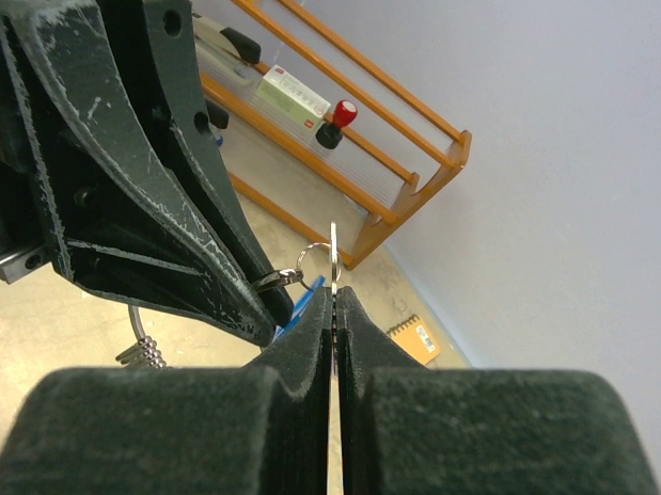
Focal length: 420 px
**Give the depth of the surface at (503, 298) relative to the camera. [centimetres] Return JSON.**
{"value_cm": 76.0}

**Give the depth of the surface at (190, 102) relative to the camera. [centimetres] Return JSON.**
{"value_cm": 14.3}

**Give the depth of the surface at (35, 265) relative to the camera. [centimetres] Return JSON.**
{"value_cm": 15.4}

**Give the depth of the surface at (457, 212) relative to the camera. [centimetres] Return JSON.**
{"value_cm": 77.7}

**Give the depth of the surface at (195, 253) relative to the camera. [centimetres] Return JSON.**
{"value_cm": 14.0}

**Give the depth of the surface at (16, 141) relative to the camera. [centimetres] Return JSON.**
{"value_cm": 12.0}

